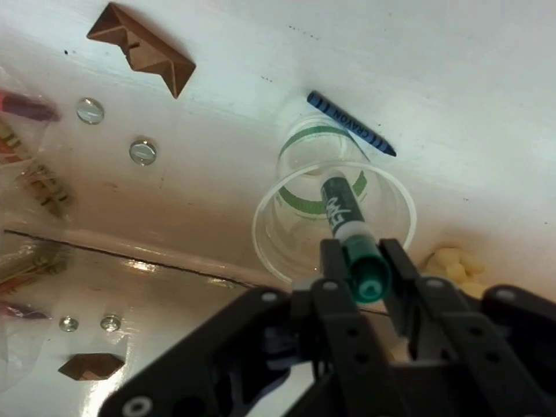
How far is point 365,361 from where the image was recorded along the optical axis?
0.087 meters

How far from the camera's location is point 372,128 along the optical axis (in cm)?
32.4

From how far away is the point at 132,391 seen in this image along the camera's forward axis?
8.6 centimetres

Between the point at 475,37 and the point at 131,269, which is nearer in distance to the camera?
the point at 475,37

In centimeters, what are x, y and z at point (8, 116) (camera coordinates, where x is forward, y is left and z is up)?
(30.4, 19.0, 6.5)

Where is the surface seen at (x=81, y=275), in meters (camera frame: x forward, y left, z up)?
(0.406, 0.186, -0.064)

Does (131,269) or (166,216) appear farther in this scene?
(131,269)

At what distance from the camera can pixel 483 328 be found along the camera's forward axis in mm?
98

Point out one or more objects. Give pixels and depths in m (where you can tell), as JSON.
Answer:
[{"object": "blue crayon", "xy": [349, 123], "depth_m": 0.316}, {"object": "clear plastic cup", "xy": [256, 223]}]

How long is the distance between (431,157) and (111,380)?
0.435 meters

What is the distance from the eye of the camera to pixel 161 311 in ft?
1.443

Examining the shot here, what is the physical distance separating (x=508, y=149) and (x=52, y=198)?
37.0cm

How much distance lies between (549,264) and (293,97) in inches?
12.19

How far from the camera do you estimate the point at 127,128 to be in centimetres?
32.0

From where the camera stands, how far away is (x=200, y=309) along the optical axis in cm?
44.1

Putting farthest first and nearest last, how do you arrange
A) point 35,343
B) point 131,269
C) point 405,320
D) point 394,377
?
point 35,343
point 131,269
point 405,320
point 394,377

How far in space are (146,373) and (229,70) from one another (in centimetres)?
24.3

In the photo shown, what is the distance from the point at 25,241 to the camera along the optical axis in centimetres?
37.4
